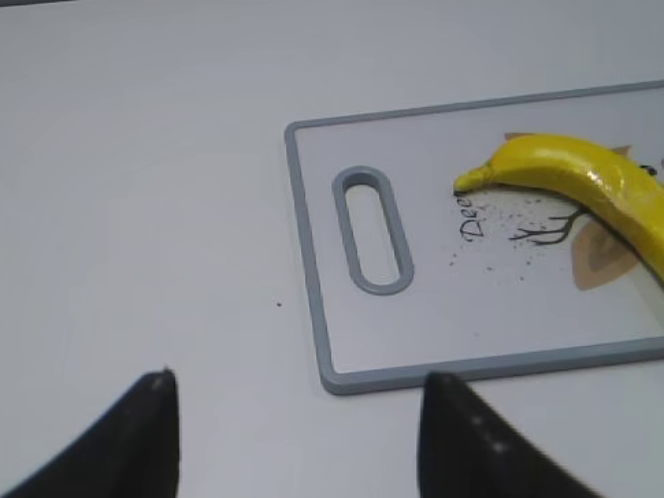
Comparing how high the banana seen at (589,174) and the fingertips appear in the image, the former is higher.
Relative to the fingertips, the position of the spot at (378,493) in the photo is lower.
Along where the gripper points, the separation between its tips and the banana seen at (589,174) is 31.0 centimeters.
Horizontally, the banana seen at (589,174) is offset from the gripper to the right.
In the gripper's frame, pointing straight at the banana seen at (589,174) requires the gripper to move down.
